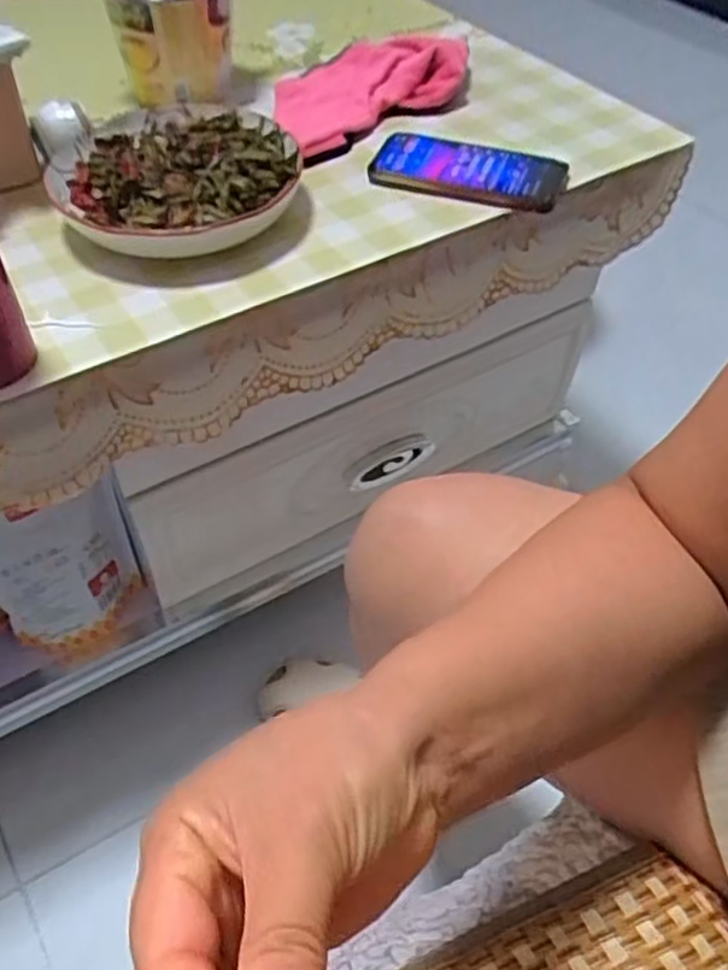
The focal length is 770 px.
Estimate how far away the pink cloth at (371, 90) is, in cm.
79.1
